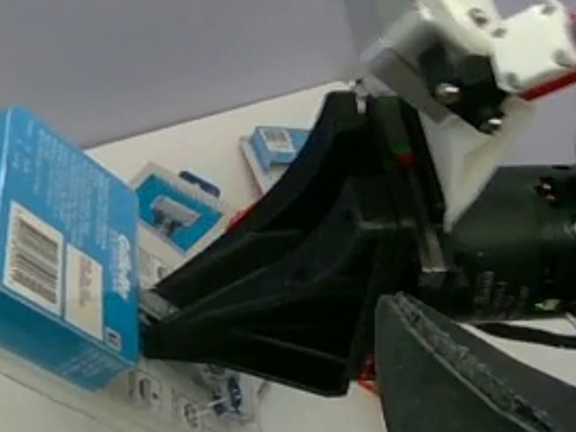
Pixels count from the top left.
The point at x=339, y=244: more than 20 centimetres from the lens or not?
yep
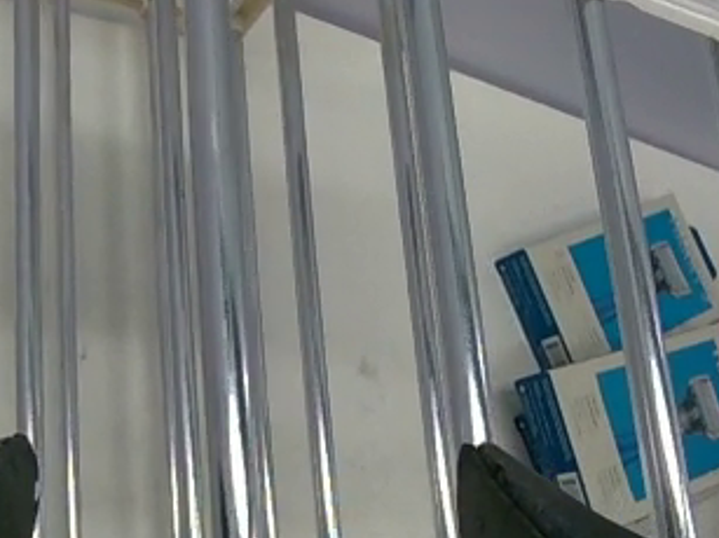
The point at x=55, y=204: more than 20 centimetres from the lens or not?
yep
